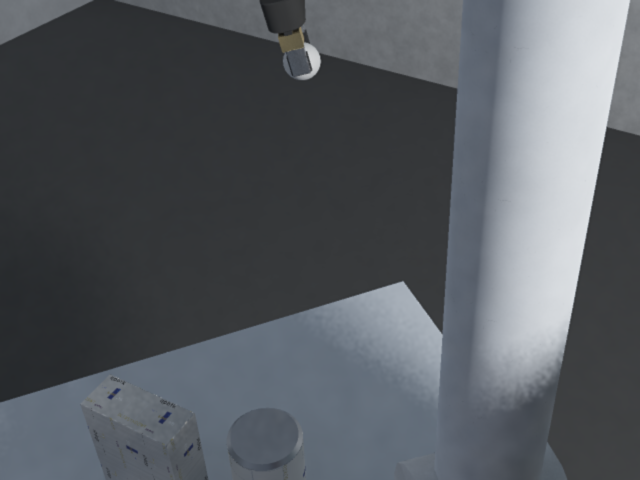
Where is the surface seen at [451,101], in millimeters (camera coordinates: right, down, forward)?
(524, -552, 3175)

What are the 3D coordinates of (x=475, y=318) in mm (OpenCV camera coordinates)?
(90, 45, 462)

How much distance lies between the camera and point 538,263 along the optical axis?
0.427m

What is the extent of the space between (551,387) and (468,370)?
0.057m

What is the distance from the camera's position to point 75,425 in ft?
3.027

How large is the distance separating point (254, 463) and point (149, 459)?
0.098 metres

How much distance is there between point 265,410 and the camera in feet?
2.597

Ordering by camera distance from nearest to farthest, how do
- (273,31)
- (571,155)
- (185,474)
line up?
1. (571,155)
2. (185,474)
3. (273,31)

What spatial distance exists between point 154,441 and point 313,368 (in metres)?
0.324

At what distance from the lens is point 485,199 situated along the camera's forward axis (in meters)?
0.413

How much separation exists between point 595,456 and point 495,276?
159.6 cm

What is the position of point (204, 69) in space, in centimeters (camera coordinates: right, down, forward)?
(-50.2, -74.1, 346.4)

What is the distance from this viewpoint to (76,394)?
95.9 cm

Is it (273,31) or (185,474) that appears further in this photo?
(273,31)

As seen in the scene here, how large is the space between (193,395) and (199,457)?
21.9 centimetres

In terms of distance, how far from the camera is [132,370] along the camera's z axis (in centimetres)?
98.6

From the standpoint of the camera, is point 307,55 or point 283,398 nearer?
point 307,55

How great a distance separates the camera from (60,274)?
7.965ft

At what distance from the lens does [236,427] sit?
2.548ft

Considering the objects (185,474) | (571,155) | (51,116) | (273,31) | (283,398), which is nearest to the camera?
(571,155)

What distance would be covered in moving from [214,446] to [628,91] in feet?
8.027

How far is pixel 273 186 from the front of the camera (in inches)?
108.48
